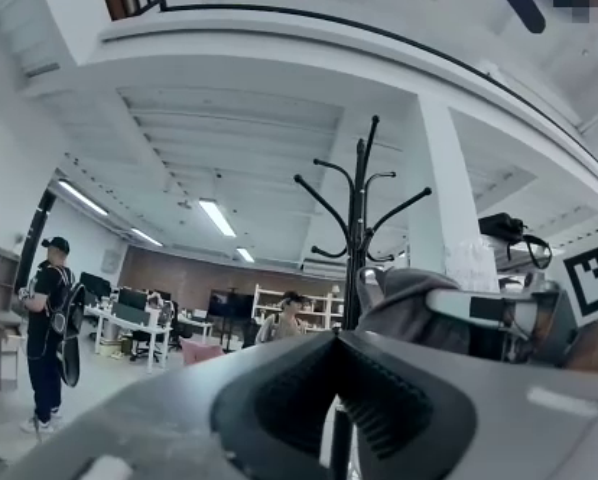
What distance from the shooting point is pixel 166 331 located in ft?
10.774

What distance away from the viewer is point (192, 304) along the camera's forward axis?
4.553 meters

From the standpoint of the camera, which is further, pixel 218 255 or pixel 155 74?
pixel 218 255

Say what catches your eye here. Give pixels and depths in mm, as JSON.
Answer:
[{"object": "coat stand", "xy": [360, 221], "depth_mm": 556}]

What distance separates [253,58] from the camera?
2.966 ft

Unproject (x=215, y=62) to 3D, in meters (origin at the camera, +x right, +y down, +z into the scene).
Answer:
(-0.481, -0.936, 0.939)

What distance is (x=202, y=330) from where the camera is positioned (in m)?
4.873

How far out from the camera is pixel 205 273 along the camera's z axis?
4.811m

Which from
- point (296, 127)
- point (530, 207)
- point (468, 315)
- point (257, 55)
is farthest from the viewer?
point (530, 207)

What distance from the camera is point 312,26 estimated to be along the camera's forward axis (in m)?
0.903

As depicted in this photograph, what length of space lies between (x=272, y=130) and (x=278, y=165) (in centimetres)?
46.6

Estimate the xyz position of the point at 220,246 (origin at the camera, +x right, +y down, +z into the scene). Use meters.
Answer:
(-1.816, 0.166, 4.986)

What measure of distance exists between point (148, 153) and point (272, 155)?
1393mm

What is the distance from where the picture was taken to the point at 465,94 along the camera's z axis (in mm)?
1004

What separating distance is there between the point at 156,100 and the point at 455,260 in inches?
91.19

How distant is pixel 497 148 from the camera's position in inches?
41.94

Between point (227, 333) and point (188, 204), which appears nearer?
point (188, 204)

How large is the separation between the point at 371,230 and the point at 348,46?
3.943 feet
